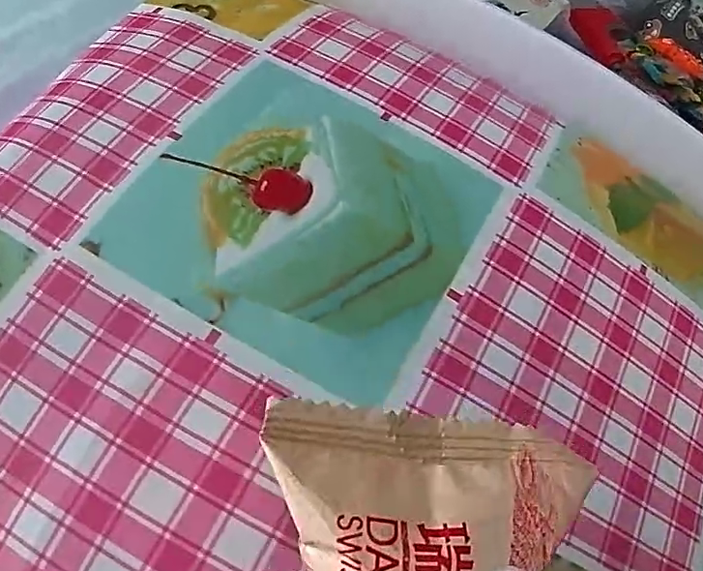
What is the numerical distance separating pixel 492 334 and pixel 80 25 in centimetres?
24.1

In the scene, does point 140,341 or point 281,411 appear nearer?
point 281,411

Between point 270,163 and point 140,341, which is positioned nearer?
point 140,341

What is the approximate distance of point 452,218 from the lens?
8.76 inches

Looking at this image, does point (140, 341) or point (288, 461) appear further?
point (140, 341)

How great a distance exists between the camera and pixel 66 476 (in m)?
0.146

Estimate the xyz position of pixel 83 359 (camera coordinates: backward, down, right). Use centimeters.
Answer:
(-16.7, 1.8, -8.1)

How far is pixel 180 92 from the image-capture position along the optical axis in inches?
8.91

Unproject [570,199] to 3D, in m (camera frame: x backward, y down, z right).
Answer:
(-0.242, -0.040, 0.091)

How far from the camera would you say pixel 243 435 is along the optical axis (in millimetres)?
164

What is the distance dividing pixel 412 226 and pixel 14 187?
147 mm

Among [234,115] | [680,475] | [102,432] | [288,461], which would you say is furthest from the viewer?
[234,115]

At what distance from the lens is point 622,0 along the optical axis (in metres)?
0.443

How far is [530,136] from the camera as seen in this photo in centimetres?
25.6

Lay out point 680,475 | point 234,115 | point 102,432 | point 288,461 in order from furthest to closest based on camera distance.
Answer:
point 234,115 → point 680,475 → point 102,432 → point 288,461

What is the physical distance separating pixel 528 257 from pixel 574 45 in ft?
0.891

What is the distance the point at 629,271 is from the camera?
23.1 centimetres

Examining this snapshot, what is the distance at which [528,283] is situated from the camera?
0.217m

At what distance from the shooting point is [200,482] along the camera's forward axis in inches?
6.04

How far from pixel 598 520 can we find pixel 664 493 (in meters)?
0.035

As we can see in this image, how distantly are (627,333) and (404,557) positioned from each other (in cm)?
16.4

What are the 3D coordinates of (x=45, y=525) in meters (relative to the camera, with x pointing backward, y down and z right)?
(-0.137, 0.060, -0.085)

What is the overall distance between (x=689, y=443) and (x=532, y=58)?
205 mm
